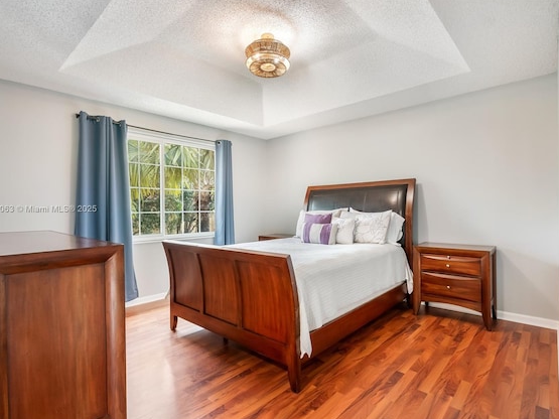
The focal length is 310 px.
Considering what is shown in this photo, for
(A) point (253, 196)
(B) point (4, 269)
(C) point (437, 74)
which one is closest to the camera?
(B) point (4, 269)

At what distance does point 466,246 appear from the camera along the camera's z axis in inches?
124

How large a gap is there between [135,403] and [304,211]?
3.05m

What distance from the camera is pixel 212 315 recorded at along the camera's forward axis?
260cm

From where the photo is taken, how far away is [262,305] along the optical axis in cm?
218

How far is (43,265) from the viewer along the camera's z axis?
1.08m

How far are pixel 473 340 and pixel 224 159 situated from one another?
370 cm

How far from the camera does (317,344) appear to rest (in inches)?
85.7

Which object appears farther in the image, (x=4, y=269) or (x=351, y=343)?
(x=351, y=343)

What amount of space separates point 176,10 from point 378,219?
2.77 metres

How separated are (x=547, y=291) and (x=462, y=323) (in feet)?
2.69

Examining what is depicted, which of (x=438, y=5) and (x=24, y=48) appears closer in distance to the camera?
(x=438, y=5)

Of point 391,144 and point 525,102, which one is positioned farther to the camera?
point 391,144

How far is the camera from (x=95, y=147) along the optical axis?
340 centimetres

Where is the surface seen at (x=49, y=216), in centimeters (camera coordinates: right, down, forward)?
(-230, 7, 318)

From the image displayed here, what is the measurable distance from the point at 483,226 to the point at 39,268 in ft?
12.0

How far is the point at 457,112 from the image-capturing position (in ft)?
11.0

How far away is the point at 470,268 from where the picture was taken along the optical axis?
9.48 feet

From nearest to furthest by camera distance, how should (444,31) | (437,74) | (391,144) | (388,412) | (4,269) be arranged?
(4,269)
(388,412)
(444,31)
(437,74)
(391,144)

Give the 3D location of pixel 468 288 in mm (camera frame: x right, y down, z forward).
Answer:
(1827, 762, 2905)

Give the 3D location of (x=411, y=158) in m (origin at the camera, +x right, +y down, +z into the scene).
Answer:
(1.62, -0.62, 3.71)

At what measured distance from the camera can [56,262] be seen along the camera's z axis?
1098 mm

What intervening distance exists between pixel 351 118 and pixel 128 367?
368cm
